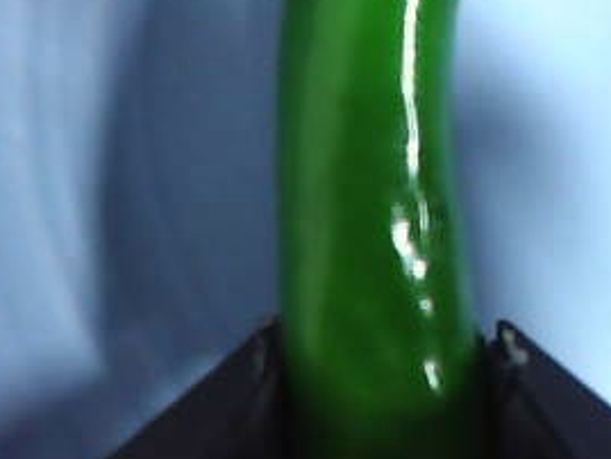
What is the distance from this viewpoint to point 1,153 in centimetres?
14.7

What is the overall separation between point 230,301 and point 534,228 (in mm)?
58

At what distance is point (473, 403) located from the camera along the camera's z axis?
123 mm

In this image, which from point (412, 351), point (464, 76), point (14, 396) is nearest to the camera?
point (412, 351)

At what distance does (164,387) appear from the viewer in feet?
0.398

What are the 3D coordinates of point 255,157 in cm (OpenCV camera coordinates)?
(-0.7, -1.1, 15.5)

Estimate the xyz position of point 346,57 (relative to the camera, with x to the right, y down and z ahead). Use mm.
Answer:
(5, -20, 120)

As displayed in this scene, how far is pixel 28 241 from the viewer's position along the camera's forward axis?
0.489ft

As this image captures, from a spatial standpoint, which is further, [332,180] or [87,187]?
[87,187]

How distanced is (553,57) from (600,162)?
2.1cm

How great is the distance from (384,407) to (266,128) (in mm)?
52

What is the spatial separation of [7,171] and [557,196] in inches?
3.63

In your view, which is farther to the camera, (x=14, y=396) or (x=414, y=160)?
(x=14, y=396)

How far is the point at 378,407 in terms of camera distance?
0.121 metres

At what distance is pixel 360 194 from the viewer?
0.394 ft

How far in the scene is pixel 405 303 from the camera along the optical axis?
12.0 cm

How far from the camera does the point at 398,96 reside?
0.393 feet

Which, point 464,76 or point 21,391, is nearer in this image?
point 21,391

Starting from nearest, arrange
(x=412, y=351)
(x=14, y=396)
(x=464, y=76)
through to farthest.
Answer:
(x=412, y=351) → (x=14, y=396) → (x=464, y=76)

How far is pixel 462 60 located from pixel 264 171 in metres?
0.043

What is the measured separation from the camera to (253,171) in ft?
0.510

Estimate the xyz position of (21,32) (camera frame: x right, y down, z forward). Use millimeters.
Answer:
(-39, -28, 146)
